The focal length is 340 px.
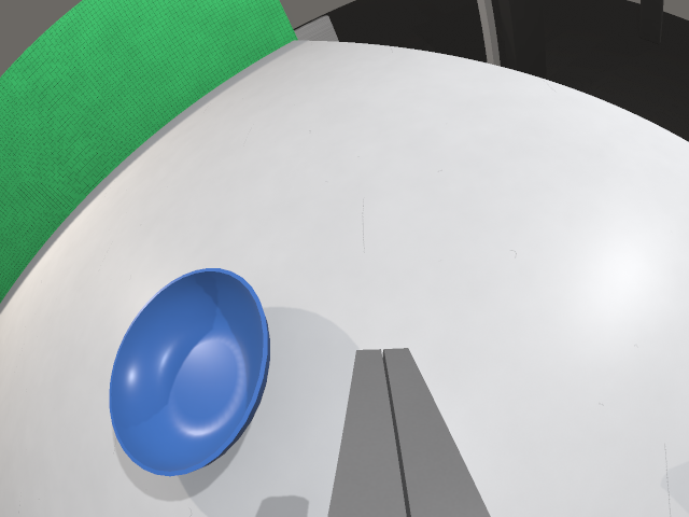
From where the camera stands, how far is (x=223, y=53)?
661mm

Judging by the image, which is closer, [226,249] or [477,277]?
[477,277]

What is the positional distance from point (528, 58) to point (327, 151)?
3.958ft

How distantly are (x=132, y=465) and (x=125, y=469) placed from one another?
0.011 m

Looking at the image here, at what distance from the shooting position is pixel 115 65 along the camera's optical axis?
53.2 centimetres

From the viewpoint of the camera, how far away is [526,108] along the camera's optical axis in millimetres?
280

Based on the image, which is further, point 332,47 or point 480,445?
point 332,47

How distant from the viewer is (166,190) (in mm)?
442

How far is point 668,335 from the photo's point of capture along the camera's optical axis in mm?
128

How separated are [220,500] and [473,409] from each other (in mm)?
165

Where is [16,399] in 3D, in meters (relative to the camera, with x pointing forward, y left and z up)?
(0.308, 0.510, -0.219)

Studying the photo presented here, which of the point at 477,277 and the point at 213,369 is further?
the point at 213,369

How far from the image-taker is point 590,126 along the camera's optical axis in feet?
0.781

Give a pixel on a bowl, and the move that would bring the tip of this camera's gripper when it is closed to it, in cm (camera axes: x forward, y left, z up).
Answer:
(190, 373), offset (12.4, 13.0, -5.4)

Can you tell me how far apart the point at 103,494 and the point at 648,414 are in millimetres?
396

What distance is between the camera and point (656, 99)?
1.051 m

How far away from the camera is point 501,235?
0.211 metres

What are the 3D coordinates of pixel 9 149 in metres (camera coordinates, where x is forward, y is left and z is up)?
(0.459, 0.765, 0.249)
